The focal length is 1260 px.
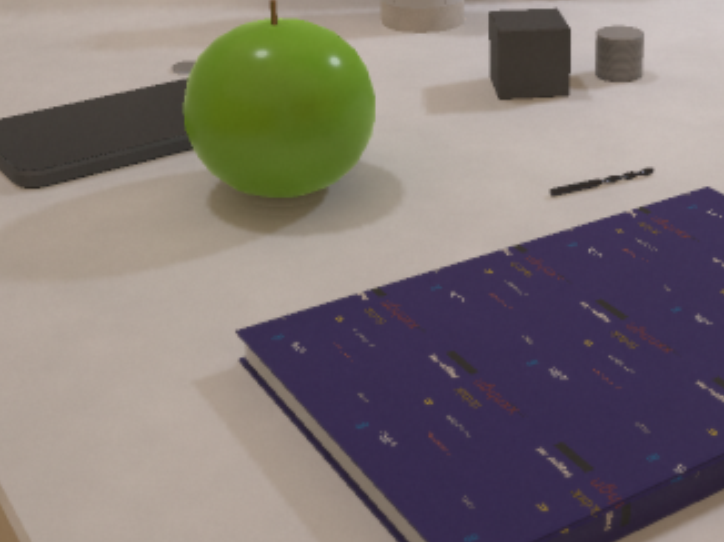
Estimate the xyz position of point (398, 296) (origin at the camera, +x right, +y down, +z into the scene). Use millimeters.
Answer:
(12, 9, 431)

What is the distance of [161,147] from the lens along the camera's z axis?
0.579 m

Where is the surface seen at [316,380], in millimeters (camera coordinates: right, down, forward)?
(-13, 33, 388)

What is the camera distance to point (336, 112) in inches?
19.67

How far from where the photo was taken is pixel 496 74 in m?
0.632

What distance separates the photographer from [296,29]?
1.670 ft

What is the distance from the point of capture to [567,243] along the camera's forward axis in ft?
1.506

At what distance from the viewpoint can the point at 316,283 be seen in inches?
18.42

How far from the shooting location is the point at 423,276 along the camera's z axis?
1.453 feet

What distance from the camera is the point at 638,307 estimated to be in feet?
1.358

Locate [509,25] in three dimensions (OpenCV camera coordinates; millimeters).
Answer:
(73, -123, 620)

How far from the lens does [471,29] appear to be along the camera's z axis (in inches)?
29.17
